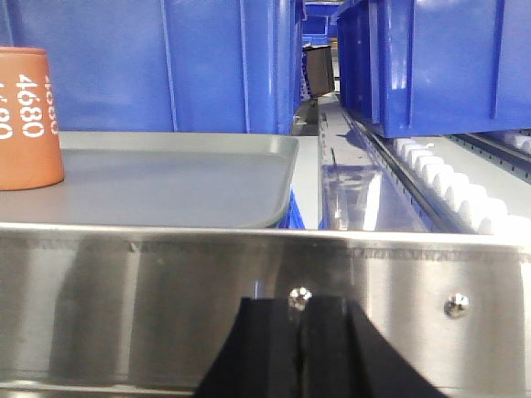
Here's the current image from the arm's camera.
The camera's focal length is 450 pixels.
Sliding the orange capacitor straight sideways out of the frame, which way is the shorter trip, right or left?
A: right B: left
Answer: B
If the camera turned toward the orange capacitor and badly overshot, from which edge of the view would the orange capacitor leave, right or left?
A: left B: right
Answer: B
